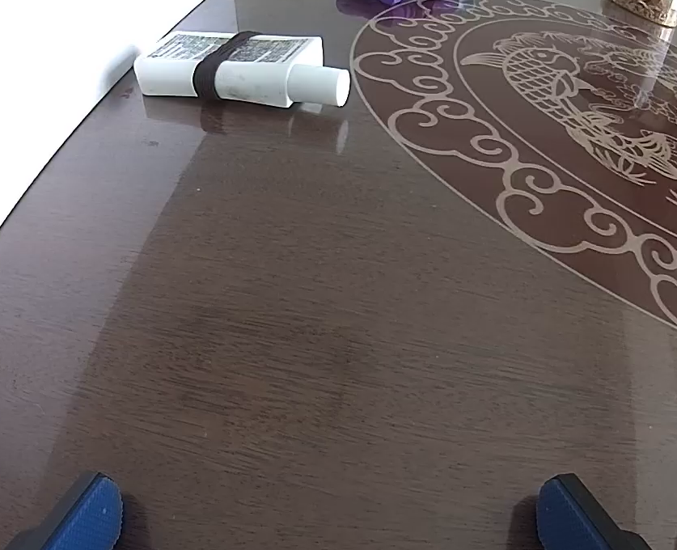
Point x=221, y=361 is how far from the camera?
About 13.4 cm
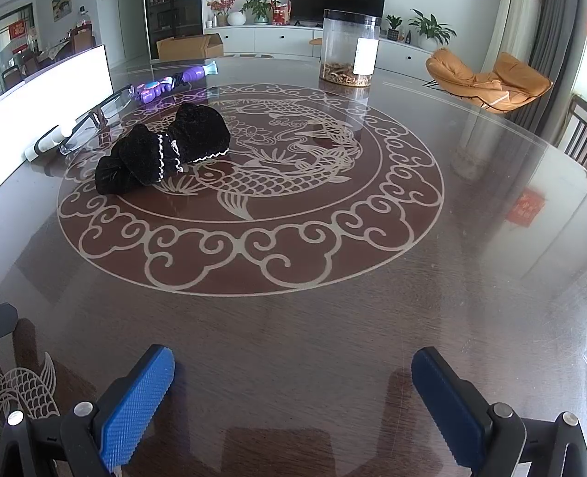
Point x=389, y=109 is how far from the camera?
About 32.4 cm
